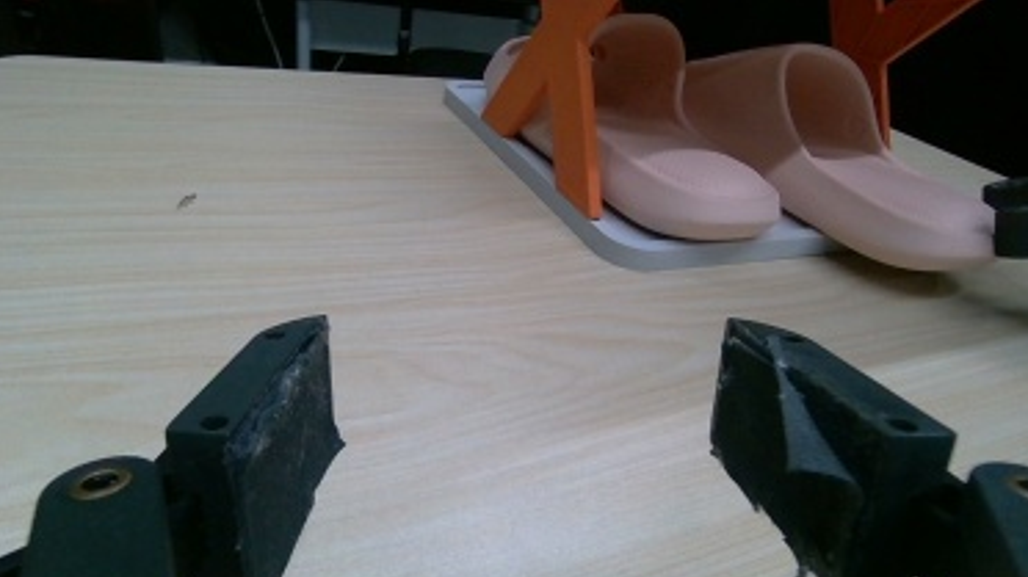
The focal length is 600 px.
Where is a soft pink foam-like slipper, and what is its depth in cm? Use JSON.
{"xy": [777, 103], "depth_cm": 34.1}
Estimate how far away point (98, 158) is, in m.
0.303
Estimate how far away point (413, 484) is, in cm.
17.6
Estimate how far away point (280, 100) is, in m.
0.412
